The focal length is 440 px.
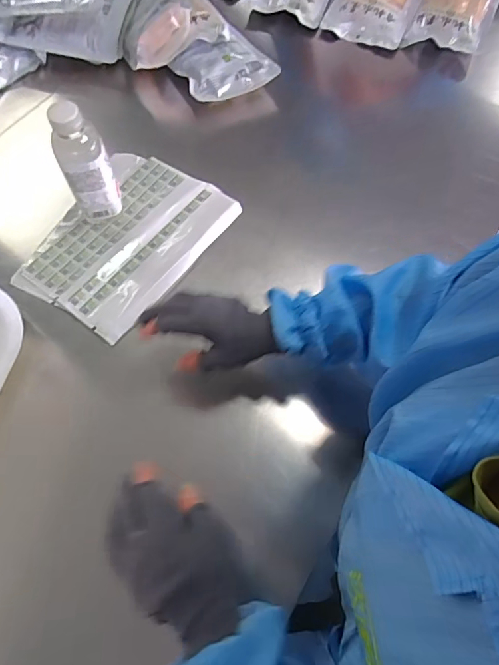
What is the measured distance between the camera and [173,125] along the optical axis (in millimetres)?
903

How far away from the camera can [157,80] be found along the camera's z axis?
0.819 meters

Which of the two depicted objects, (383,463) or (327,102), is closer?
(383,463)

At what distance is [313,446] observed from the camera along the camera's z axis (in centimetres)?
59.6

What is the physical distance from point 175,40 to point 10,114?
346mm

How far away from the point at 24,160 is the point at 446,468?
849 mm

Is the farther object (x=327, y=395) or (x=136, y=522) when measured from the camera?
(x=327, y=395)

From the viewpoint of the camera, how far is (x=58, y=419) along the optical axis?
605mm

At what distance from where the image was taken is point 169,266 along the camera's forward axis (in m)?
0.654

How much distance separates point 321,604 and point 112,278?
512mm

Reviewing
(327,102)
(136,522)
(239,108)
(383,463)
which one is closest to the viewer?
(383,463)

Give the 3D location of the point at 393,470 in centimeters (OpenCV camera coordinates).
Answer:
(8.9, 8.5, 27.3)

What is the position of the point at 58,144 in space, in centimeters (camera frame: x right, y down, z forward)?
(-24.4, -24.0, 55.5)

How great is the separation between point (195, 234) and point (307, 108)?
532mm

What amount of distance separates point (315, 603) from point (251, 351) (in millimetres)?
335

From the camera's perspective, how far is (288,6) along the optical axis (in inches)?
35.25

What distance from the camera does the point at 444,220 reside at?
715mm

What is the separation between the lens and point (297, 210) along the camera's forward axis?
721 mm

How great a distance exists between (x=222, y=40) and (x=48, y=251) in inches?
20.41

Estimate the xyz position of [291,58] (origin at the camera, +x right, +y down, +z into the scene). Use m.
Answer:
(0.088, -0.573, 0.909)

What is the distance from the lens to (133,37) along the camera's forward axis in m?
0.798

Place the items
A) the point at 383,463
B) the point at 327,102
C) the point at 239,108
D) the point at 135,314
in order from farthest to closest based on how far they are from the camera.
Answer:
the point at 327,102 → the point at 239,108 → the point at 135,314 → the point at 383,463

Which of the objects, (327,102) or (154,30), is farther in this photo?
(327,102)
